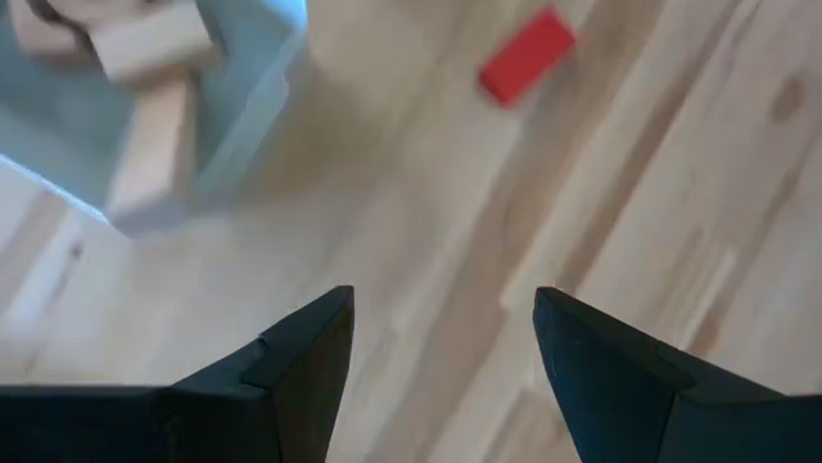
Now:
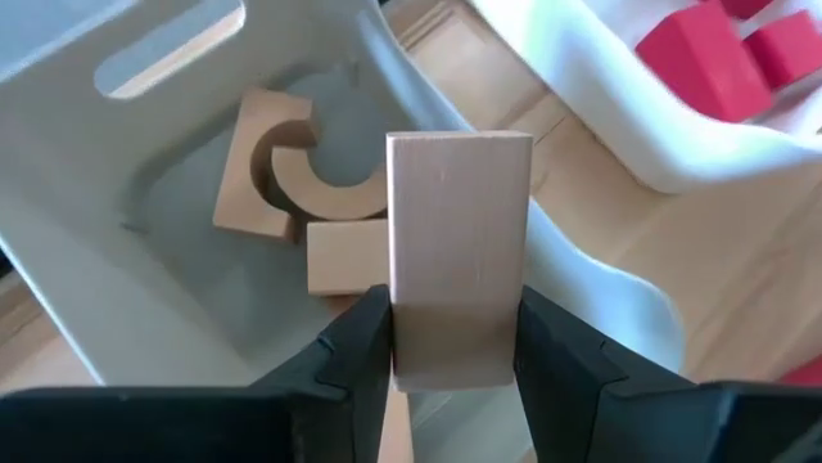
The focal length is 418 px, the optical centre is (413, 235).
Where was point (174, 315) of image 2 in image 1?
[28, 132]
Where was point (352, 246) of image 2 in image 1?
[128, 41]
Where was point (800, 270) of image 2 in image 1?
out of view
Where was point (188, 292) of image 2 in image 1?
[42, 124]
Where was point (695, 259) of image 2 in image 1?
out of view
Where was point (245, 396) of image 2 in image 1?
on the gripper
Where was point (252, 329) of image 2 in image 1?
[101, 136]
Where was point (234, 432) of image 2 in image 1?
on the gripper
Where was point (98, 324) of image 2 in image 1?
out of view
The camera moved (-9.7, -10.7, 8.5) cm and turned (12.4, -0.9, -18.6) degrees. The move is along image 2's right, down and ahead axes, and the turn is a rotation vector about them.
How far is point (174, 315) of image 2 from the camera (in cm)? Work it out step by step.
Same point in image 1: (28, 132)
Lens distortion: small
Without the rotation = (28, 132) rotated by (-12.4, 0.9, 18.6) degrees = (96, 117)
Disparity in y = 117 − 315 = -198 px
Pixels from centre = 117 − 235 = -118 px
Depth = (focal length × move down − pixels from centre × move ahead) / disparity = (418 × (-10.7) − (-118) × 8.5) / (-198) = (-4472.6 − (-1003)) / (-198) = -3469.6 / (-198) = 17.5 cm
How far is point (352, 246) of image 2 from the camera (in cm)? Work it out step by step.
Same point in image 1: (128, 41)
Lens distortion: small
Without the rotation = (128, 41) rotated by (-12.4, 0.9, 18.6) degrees = (218, 73)
Disparity in y = 73 − 246 = -173 px
Pixels from centre = 73 − 235 = -162 px
Depth = (focal length × move down − pixels from centre × move ahead) / disparity = (418 × (-10.7) − (-162) × 8.5) / (-173) = (-4472.6 − (-1377)) / (-173) = -3095.6 / (-173) = 17.9 cm
